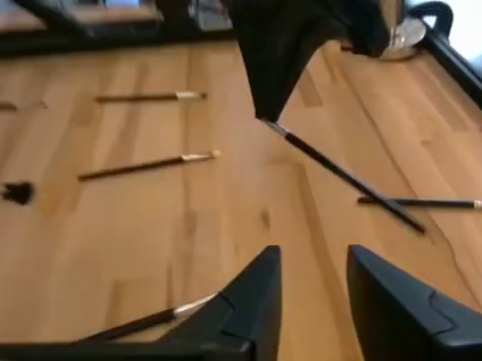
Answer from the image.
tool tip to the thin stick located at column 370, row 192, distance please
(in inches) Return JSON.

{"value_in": 9.9}

